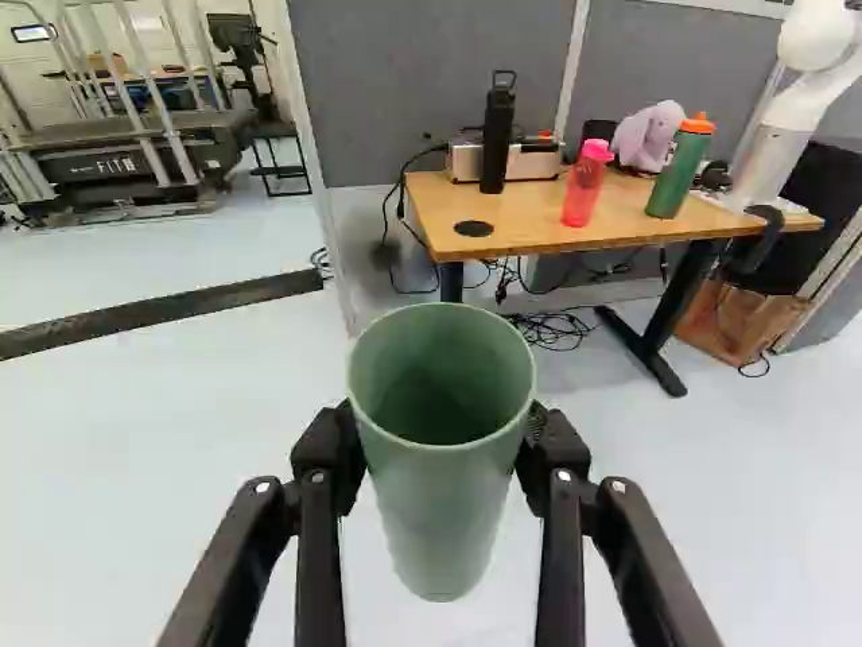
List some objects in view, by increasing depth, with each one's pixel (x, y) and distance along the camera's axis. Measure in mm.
green bottle: [692, 139], 675 mm
pink bottle: [585, 179], 681 mm
black bottle: [500, 99], 786 mm
purple plush toy: [643, 140], 986 mm
cardboard box: [733, 325], 1335 mm
treadmill: [101, 163], 2217 mm

